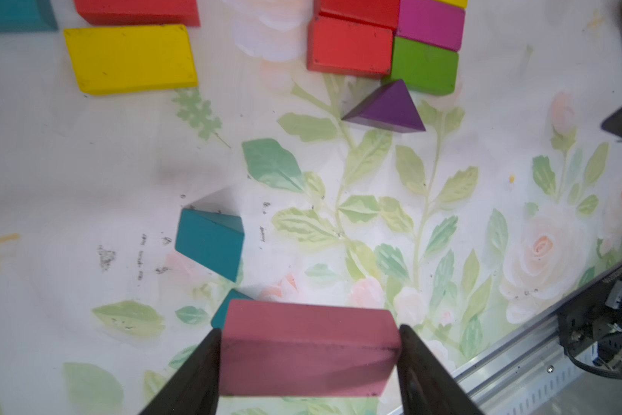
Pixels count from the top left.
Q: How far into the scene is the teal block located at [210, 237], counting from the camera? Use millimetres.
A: Its depth is about 162 mm.
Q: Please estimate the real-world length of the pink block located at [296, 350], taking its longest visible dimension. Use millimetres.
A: 58 mm or so.
